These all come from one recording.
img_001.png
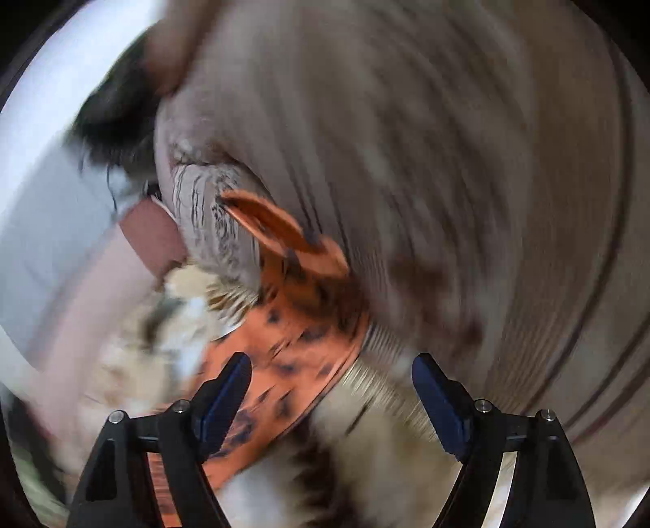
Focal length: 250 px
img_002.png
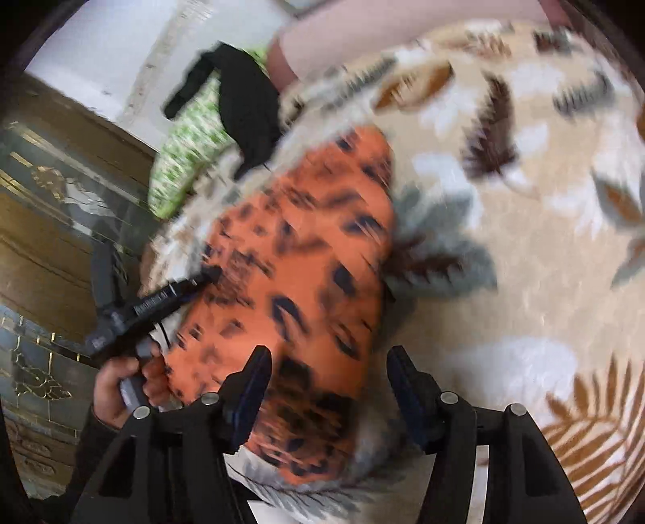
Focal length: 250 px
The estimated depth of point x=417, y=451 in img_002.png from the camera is 0.125 m.
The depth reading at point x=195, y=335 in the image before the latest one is 0.308 m.
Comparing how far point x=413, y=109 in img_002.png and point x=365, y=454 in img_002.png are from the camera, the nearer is point x=365, y=454 in img_002.png.
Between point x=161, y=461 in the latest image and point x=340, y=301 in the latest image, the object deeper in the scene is point x=340, y=301 in the latest image.
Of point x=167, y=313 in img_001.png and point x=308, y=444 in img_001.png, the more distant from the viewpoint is point x=167, y=313 in img_001.png.
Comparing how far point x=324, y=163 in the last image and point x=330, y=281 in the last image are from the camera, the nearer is point x=330, y=281 in the last image.
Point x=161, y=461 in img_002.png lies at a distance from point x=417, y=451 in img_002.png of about 0.144 m.
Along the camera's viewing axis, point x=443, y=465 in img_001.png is 0.116 m out.
